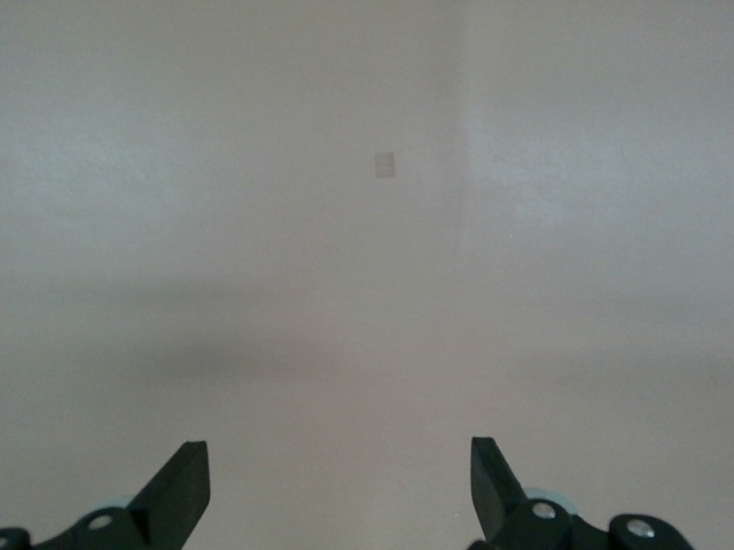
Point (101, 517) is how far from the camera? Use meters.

0.104 m from the camera.

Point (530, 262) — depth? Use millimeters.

It's roughly 556 mm from the lens.

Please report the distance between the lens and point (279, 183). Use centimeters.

Depth: 53.8 cm.

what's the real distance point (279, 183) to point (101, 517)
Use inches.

That's roughly 18.5 in.

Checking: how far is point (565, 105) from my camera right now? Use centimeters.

It's 53.3 cm away.

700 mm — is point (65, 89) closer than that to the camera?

yep

